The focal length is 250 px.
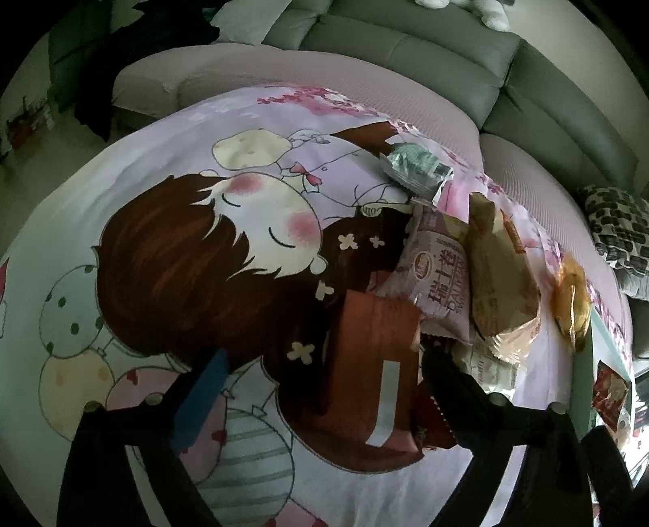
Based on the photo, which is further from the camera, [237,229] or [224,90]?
[224,90]

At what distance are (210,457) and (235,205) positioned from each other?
0.476ft

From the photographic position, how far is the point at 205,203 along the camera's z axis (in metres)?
0.14

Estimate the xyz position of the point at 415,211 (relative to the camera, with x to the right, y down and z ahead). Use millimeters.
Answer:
(70, -51, 174)

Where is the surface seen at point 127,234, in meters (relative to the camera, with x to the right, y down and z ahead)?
(-0.122, -0.027, 0.118)

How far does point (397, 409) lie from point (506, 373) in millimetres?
85

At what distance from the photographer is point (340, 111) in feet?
0.86

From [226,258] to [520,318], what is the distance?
0.16 meters

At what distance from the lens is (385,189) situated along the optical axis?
18.8cm

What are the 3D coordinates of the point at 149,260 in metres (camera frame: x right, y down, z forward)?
(-0.099, -0.010, 0.116)

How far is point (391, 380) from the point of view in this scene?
0.10 m

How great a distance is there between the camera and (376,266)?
15.7 centimetres

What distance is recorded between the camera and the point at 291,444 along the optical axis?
0.312 ft

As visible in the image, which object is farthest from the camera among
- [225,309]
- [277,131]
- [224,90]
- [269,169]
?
[224,90]

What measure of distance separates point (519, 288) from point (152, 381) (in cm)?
18.9

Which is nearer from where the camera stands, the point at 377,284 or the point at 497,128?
the point at 377,284

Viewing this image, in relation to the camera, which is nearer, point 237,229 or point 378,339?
point 378,339

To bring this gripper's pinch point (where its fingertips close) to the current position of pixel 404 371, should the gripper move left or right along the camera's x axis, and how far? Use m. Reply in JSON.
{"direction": "right", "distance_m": 0.036}

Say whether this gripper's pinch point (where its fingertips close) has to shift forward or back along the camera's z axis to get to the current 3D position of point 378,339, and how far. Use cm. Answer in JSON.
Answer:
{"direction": "back", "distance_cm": 2.4}

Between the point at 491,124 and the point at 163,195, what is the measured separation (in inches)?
38.87

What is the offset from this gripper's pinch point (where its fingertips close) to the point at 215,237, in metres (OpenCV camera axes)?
(-0.063, -0.059, 0.005)

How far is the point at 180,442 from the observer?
53 mm

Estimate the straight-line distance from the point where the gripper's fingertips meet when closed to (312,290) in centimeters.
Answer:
2.9

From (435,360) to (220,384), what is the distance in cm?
9.1

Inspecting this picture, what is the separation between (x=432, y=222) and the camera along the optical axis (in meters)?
0.15

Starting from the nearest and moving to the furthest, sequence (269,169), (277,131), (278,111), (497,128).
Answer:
(269,169)
(277,131)
(278,111)
(497,128)

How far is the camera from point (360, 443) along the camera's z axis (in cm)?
10.1
